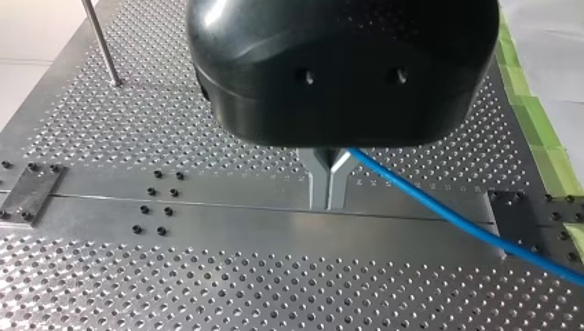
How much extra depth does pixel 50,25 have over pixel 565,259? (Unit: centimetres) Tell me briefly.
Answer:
Depth difference is 118.7 centimeters.
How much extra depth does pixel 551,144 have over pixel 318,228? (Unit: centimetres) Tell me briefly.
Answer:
Depth difference is 10.5 centimeters.
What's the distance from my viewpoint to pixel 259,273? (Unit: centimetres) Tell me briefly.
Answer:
48.3 centimeters, roughly.
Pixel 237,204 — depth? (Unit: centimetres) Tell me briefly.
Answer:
Pixel 237,204 sits about 54.7 centimeters away.
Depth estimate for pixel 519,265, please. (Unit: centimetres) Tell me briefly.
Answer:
The camera is 49.7 centimeters from pixel 519,265.
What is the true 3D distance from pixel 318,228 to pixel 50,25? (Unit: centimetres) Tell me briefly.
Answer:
roughly 169.2 centimeters
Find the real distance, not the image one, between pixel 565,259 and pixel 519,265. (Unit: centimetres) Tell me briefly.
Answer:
The distance is about 5.9 centimeters.
